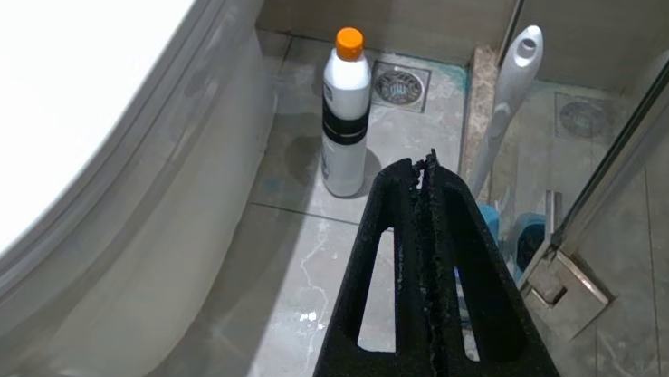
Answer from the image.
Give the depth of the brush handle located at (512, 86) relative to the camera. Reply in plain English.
About 44.7 cm from the camera.
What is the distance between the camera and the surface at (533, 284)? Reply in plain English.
Depth: 48.7 cm.
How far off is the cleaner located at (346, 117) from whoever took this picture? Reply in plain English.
71.2 cm, roughly.
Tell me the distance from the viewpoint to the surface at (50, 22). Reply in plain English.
About 42.2 cm from the camera.
